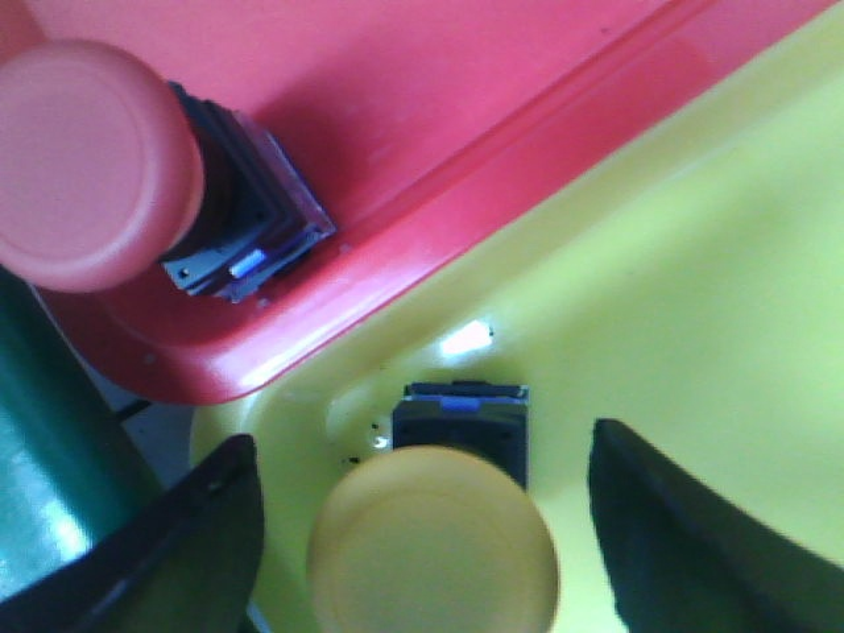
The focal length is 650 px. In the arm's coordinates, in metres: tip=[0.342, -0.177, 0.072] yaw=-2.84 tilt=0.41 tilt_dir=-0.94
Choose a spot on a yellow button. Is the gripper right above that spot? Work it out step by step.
Yellow button: pixel (434, 543)
Spot straight below the gripper: (434, 479)
Offset right in the image ≈ 0.003 m
Offset up in the image ≈ -0.004 m
Image right, in the arm's axes = (cos(yaw), sin(yaw)) = (cos(-2.84), sin(-2.84)) = (-0.955, -0.297)
Image up, in the arm's axes = (-sin(yaw), cos(yaw)) = (0.297, -0.955)
Move = offset right · image right + offset up · image up = 0.003 · (-0.955, -0.297) + (-0.004) · (0.297, -0.955) = (-0.004, 0.003) m
Target = tip + move = (0.342, -0.177) + (-0.004, 0.003) = (0.338, -0.174) m
Distance to move = √((-0.004)² + 0.003²) = 0.005 m
Lined up (within 0.02 m)? 0.005 < 0.02, so yes
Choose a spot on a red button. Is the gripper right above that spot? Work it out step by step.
Red button: pixel (92, 164)
Spot straight below the gripper: (434, 479)
Offset right in the image ≈ -0.046 m
Offset up in the image ≈ 0.053 m
Image right, in the arm's axes = (cos(yaw), sin(yaw)) = (cos(-2.84), sin(-2.84)) = (-0.955, -0.297)
Image up, in the arm's axes = (-sin(yaw), cos(yaw)) = (0.297, -0.955)
Move = offset right · image right + offset up · image up = -0.046 · (-0.955, -0.297) + 0.053 · (0.297, -0.955) = (0.060, -0.037) m
Target = tip + move = (0.342, -0.177) + (0.060, -0.037) = (0.402, -0.214) m
Distance to move = √(0.060² + (-0.037)²) = 0.070 m
Lined up (within 0.02 m)? 0.070 ≥ 0.02, so no
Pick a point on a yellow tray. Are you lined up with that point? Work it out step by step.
Yellow tray: pixel (686, 292)
Spot straight below the gripper: (434, 479)
Offset right in the image ≈ 0.057 m
Offset up in the image ≈ 0.035 m
Image right, in the arm's axes = (cos(yaw), sin(yaw)) = (cos(-2.84), sin(-2.84)) = (-0.955, -0.297)
Image up, in the arm's axes = (-sin(yaw), cos(yaw)) = (0.297, -0.955)
Move = offset right · image right + offset up · image up = 0.057 · (-0.955, -0.297) + 0.035 · (0.297, -0.955) = (-0.044, -0.050) m
Target = tip + move = (0.342, -0.177) + (-0.044, -0.050) = (0.298, -0.227) m
Distance to move = √((-0.044)² + (-0.050)²) = 0.067 m
Lined up (within 0.02 m)? 0.067 ≥ 0.02, so no
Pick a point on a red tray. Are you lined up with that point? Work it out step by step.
Red tray: pixel (435, 119)
Spot straight below the gripper: (434, 479)
Offset right in the image ≈ -0.004 m
Offset up in the image ≈ 0.080 m
Image right, in the arm's axes = (cos(yaw), sin(yaw)) = (cos(-2.84), sin(-2.84)) = (-0.955, -0.297)
Image up, in the arm's axes = (-sin(yaw), cos(yaw)) = (0.297, -0.955)
Move = offset right · image right + offset up · image up = -0.004 · (-0.955, -0.297) + 0.080 · (0.297, -0.955) = (0.028, -0.075) m
Target = tip + move = (0.342, -0.177) + (0.028, -0.075) = (0.370, -0.252) m
Distance to move = √(0.028² + (-0.075)²) = 0.080 m
Lined up (within 0.02 m)? 0.080 ≥ 0.02, so no
